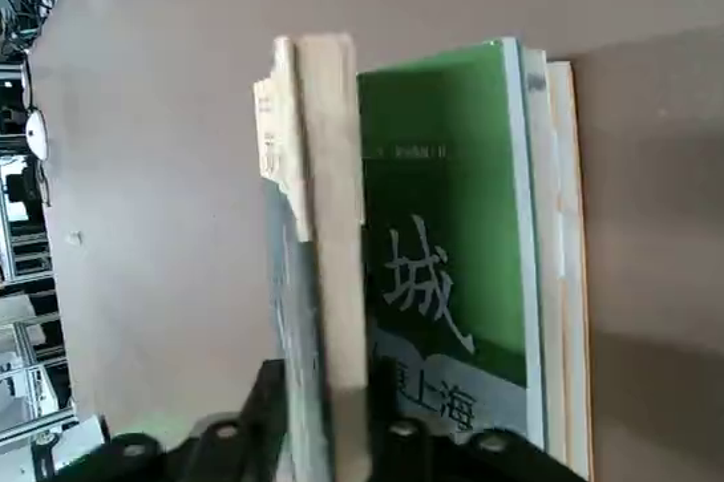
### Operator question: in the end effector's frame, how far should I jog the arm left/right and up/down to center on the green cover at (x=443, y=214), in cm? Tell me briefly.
Move 3.9 cm to the right and 4.6 cm up.

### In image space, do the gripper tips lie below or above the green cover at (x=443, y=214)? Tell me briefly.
In the picture, the gripper tips are below the green cover at (x=443, y=214).

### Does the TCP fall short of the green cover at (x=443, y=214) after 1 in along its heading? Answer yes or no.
yes

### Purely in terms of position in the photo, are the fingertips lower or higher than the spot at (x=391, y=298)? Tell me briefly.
In the photo, the fingertips appear lower than the spot at (x=391, y=298).

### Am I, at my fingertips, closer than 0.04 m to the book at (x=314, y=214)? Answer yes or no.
no

